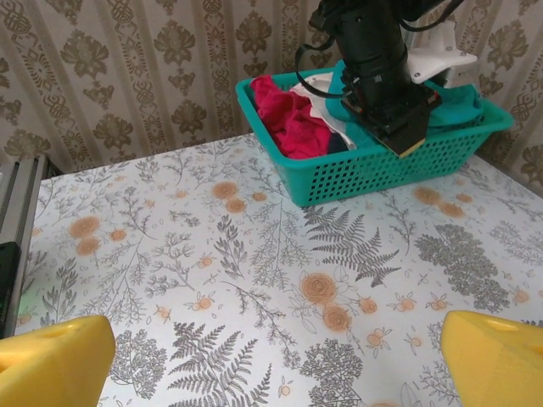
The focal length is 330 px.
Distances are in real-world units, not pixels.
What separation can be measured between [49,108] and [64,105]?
2.3cm

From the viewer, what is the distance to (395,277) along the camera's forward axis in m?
0.390

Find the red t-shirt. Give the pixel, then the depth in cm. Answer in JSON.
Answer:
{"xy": [288, 119], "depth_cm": 45.6}

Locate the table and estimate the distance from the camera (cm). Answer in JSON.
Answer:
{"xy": [212, 253], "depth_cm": 41.9}

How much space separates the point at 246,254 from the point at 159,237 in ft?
0.396

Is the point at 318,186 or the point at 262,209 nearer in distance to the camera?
the point at 318,186

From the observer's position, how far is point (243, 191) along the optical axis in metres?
0.510

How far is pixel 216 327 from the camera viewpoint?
1.137 ft

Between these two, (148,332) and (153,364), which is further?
(148,332)

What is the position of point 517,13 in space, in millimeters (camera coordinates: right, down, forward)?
(368, -288, 497)

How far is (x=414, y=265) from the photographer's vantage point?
402 mm

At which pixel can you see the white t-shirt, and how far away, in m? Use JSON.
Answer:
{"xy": [319, 100], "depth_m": 0.460}

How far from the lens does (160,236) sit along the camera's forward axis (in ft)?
1.452

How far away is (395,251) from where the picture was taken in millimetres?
419

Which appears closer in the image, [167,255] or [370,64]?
[370,64]

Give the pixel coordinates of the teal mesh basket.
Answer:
[383,173]

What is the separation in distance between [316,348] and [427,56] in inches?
12.49

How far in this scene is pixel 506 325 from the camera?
0.262 feet

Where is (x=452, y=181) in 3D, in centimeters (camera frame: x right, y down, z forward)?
(28.2, -3.4, 51.9)

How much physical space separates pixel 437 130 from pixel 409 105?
132 mm

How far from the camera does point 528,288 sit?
376 mm
